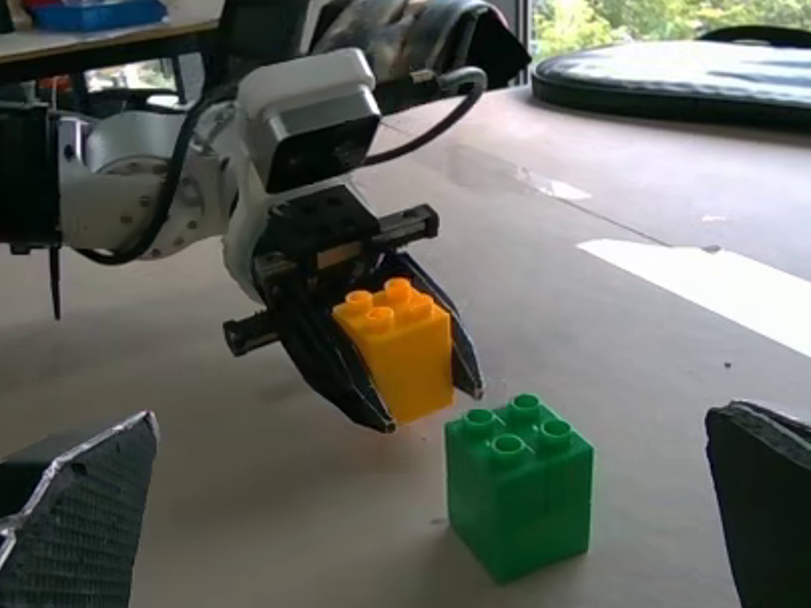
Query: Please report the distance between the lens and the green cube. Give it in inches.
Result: Around 8.6 inches.
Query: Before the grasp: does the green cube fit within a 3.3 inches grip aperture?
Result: yes
